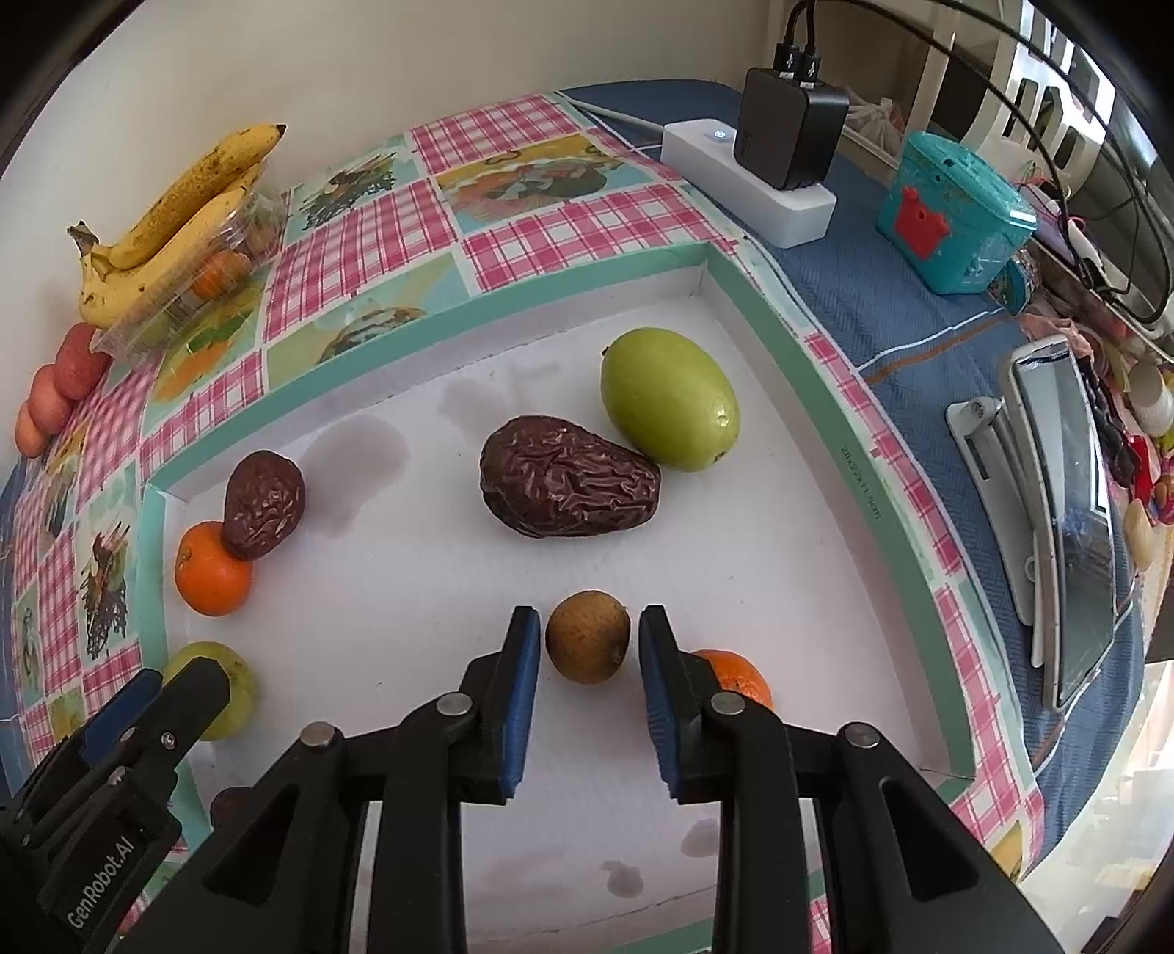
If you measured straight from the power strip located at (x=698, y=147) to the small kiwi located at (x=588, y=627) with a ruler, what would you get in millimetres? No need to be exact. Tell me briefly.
258 mm or so.

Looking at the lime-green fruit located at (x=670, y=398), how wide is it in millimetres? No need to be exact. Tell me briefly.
About 49 mm, judging by the image.

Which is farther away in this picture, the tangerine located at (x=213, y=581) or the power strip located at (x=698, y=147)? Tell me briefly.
I'd go with the power strip.

